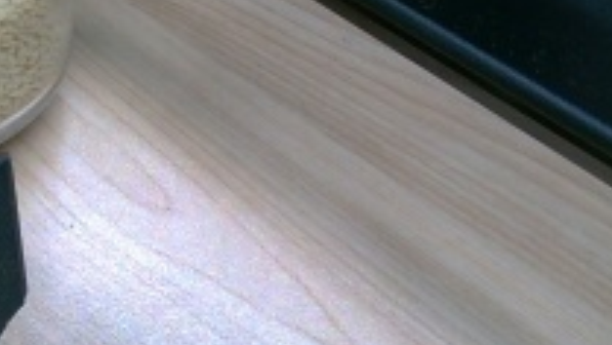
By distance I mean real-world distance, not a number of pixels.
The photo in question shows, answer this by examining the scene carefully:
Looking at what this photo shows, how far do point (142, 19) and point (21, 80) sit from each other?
5.9 centimetres

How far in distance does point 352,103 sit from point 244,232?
0.06 metres

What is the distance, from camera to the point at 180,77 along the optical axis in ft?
0.55

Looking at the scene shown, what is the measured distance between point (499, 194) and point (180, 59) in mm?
95

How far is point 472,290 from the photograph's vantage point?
0.15 metres

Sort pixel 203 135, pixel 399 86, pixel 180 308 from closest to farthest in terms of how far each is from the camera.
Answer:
pixel 180 308 → pixel 203 135 → pixel 399 86

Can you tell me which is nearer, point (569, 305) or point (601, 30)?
point (569, 305)

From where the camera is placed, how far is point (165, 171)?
5.78 inches

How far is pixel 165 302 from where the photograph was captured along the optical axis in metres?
0.13

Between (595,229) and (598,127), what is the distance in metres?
0.03

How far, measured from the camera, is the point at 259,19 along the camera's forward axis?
7.59 inches

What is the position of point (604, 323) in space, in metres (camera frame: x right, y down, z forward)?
(0.073, 0.037, 0.162)

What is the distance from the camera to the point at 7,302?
83 mm

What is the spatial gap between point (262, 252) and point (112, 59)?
0.215 feet

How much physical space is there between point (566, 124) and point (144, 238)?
5.29 inches

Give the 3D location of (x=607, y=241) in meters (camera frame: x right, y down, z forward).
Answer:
(0.082, 0.019, 0.181)

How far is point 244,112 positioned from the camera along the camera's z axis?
0.17 m

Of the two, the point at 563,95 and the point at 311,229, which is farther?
the point at 563,95

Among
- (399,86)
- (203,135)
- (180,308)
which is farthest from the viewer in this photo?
(399,86)

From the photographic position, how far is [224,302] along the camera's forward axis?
0.13 m

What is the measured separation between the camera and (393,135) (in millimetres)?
179

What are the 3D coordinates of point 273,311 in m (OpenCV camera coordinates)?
(-0.007, 0.029, 0.134)

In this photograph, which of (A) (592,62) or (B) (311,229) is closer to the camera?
(B) (311,229)
